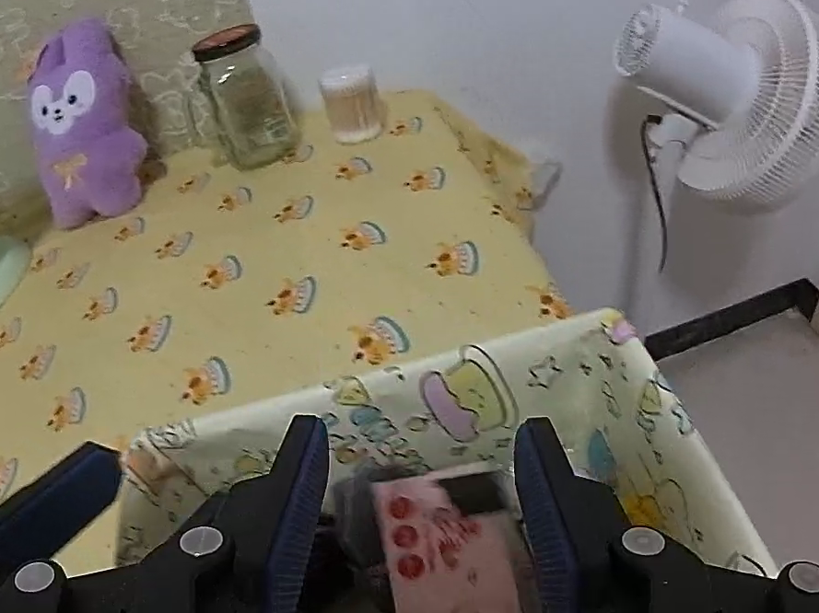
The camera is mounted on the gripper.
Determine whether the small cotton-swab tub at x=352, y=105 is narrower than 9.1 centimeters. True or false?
true

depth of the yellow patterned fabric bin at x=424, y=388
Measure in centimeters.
approximately 20.6 centimeters

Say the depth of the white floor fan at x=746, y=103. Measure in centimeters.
approximately 53.8 centimeters

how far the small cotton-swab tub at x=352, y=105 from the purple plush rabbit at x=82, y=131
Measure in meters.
approximately 0.290 meters

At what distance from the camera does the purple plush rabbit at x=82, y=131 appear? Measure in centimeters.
approximately 50.4 centimeters

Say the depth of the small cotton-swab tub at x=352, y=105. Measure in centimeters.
approximately 54.9 centimeters

